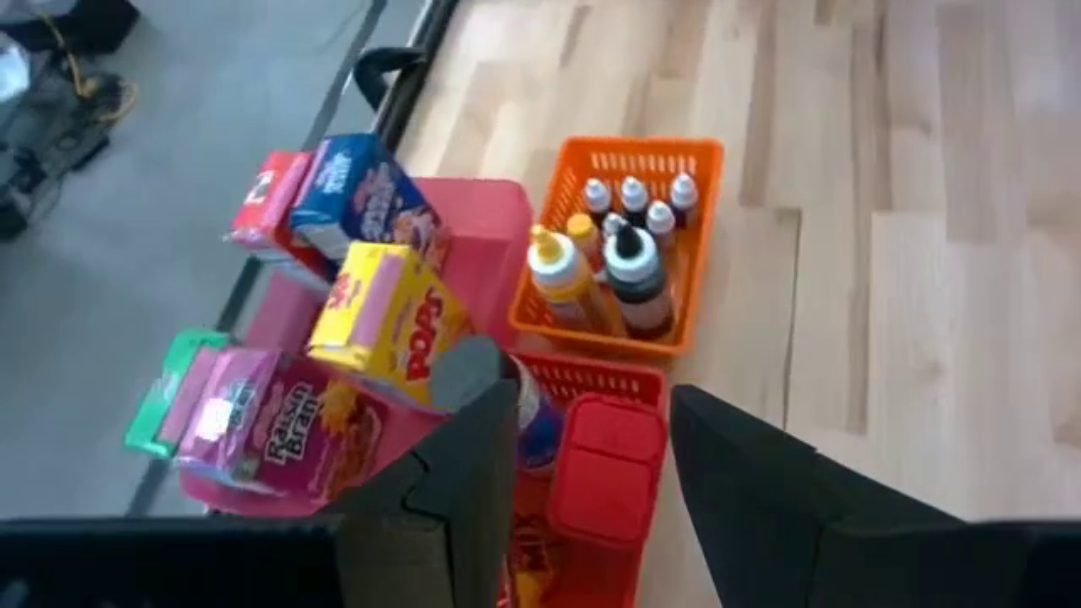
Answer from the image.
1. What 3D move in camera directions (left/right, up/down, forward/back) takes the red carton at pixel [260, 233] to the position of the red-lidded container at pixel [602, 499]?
20.6 cm to the right, 13.5 cm down, 9.3 cm back
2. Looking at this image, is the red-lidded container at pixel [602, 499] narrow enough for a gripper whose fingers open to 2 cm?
No
